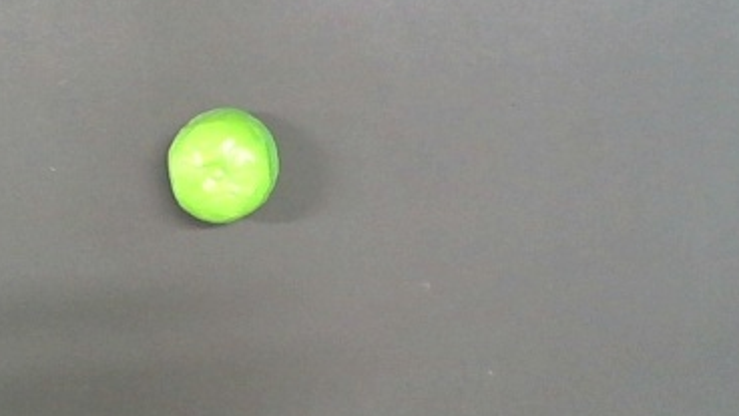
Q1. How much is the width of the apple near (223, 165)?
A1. ~7.5 centimetres.

